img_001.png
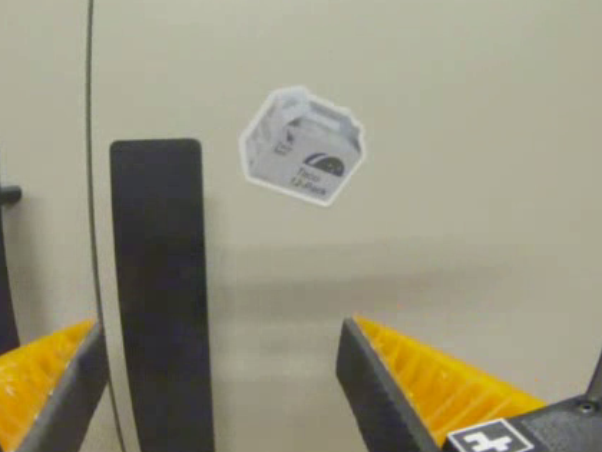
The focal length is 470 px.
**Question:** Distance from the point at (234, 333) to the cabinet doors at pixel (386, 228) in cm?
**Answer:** 7.6

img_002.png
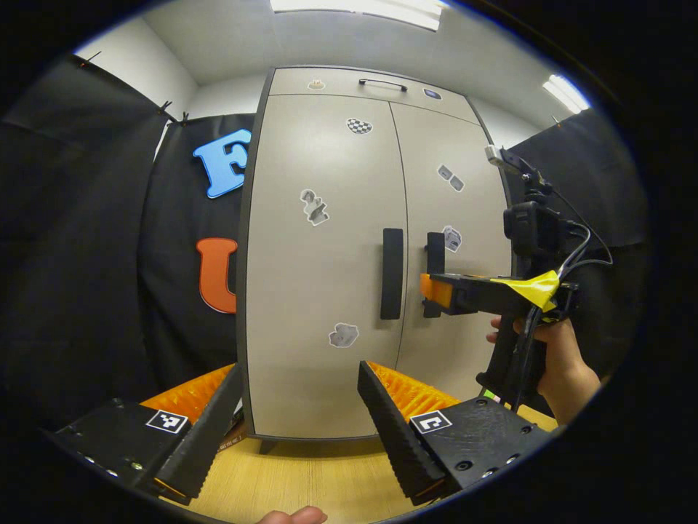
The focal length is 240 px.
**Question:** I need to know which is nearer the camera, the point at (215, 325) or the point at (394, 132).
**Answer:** point at (394, 132)

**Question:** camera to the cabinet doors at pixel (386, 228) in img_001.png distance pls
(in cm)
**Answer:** 17.8

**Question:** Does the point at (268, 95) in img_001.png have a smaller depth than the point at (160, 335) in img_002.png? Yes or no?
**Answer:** yes

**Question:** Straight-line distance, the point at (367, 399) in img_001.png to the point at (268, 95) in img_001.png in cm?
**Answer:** 12.2

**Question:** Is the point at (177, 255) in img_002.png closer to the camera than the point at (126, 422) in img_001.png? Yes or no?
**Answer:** no

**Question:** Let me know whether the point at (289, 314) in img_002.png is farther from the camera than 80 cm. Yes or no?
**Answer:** no

